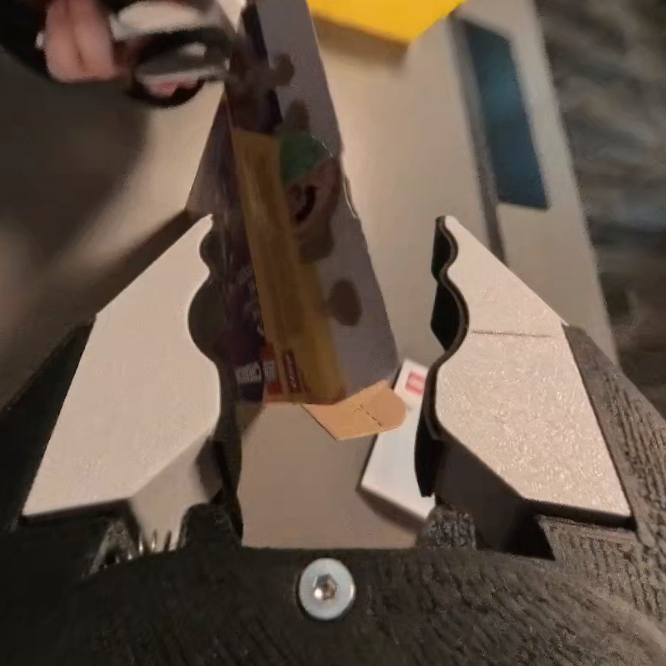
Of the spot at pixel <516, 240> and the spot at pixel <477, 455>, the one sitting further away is the spot at pixel <516, 240>.
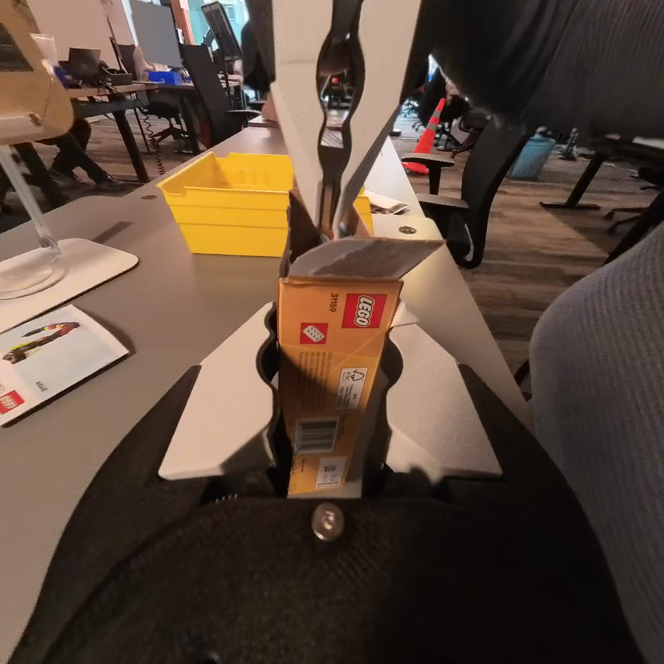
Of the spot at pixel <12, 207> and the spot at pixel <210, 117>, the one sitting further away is the spot at pixel <12, 207>.
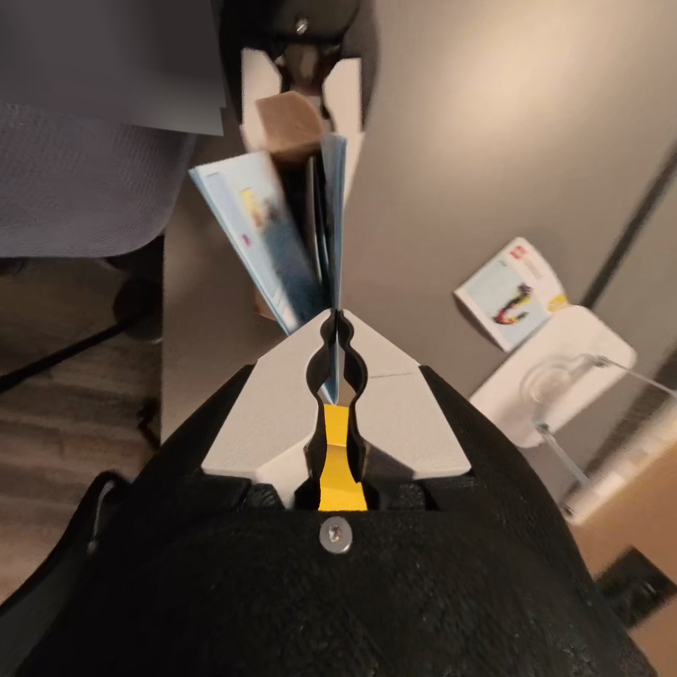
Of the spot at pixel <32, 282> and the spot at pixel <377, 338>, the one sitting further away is the spot at pixel <32, 282>.
